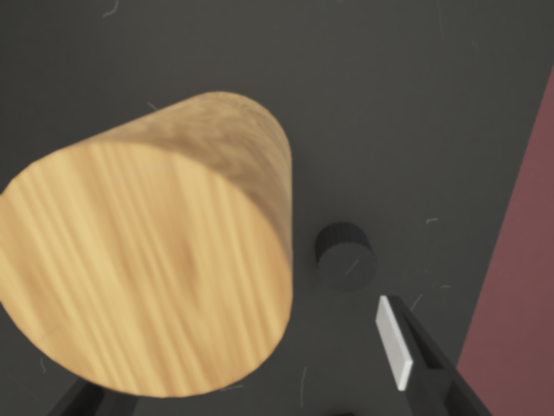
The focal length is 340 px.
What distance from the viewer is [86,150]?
0.04 meters

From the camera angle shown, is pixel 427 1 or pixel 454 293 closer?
pixel 427 1

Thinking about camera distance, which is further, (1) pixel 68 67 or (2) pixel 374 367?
(2) pixel 374 367

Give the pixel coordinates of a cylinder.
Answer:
[156, 249]

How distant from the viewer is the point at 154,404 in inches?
5.88

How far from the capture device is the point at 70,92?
0.322 feet

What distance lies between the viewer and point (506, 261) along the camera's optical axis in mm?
807

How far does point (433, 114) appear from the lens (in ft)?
0.32

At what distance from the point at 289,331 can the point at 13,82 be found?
0.391 ft

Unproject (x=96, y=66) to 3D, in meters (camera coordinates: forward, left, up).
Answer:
(0.095, 0.050, 0.039)

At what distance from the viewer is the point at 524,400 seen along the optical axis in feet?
3.23

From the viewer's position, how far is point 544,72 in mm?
91

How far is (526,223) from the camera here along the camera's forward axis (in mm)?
766

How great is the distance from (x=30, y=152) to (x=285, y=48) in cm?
8.3

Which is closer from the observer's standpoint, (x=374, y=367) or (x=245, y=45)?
(x=245, y=45)

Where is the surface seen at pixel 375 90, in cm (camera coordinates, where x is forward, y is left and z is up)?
(9.5, -2.7, 3.2)

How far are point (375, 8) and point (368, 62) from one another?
1.3cm

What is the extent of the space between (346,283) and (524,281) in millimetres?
937
